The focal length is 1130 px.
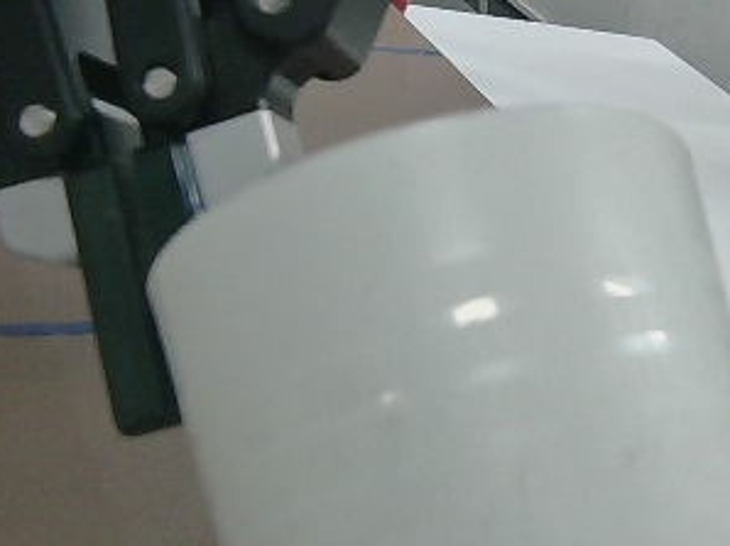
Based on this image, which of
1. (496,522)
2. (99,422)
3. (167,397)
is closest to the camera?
(496,522)

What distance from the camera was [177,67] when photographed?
16.3 centimetres

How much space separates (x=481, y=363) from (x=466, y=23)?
58.76 inches

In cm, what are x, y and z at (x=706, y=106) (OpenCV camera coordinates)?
(49.1, -23.8, 158.3)

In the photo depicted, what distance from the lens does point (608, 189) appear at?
0.125 metres

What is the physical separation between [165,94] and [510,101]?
4.038 feet

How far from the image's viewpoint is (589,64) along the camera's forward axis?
61.97 inches

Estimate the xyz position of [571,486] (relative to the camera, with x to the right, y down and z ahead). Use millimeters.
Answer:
(21, 21, 115)

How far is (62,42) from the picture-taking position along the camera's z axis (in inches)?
6.88

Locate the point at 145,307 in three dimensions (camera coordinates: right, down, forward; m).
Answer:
(-0.031, 0.005, 0.164)

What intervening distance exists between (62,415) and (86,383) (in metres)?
0.028

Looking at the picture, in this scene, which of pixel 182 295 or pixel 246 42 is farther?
pixel 246 42

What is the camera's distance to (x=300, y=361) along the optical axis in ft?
0.398

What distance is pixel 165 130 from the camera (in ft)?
0.547

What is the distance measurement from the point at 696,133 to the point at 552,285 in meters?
1.438

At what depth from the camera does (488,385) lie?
0.115m

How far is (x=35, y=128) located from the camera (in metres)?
0.172

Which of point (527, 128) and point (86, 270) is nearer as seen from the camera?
point (527, 128)

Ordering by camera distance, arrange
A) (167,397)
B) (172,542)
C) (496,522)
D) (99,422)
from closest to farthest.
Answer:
1. (496,522)
2. (167,397)
3. (172,542)
4. (99,422)

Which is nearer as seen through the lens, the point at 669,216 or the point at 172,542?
the point at 669,216

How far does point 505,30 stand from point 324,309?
151.6cm

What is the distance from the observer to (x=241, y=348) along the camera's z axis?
0.414 feet

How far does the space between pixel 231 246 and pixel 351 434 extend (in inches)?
0.97
